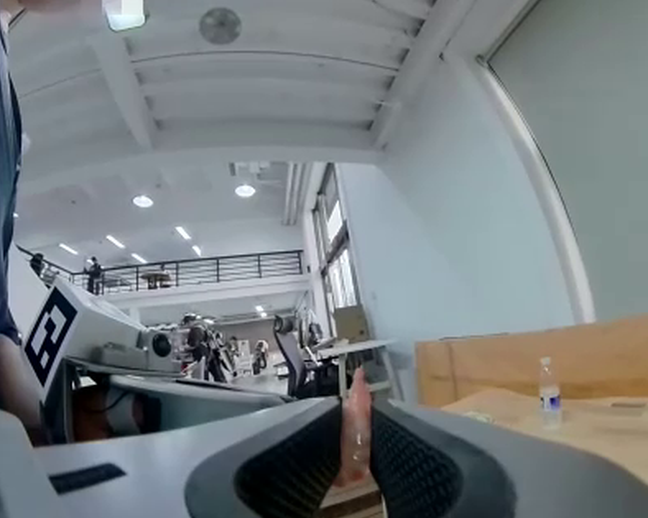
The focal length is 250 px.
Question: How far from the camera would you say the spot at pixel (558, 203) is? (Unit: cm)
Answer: 86.3 centimeters

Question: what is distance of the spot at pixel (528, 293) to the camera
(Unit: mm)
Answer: 891 millimeters

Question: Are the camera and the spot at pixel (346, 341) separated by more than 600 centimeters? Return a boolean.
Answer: false

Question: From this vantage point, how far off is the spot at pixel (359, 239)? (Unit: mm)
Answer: 3198 millimeters

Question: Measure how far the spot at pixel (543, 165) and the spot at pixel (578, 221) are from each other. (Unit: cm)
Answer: 33.7 centimeters

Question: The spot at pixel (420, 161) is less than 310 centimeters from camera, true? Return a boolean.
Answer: true

